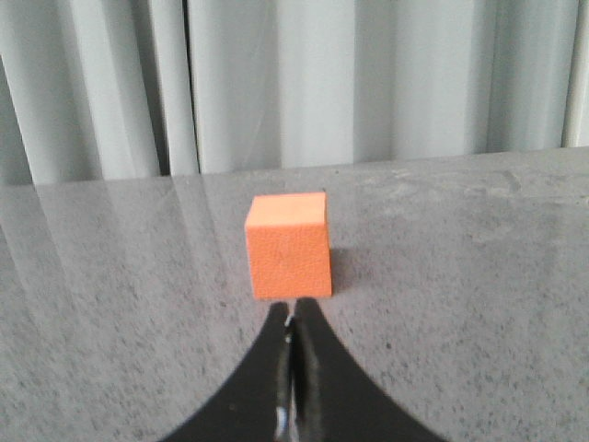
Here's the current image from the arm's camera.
The Euclidean distance from the gripper fingertips to the orange cube at 287,237 is 20 cm.
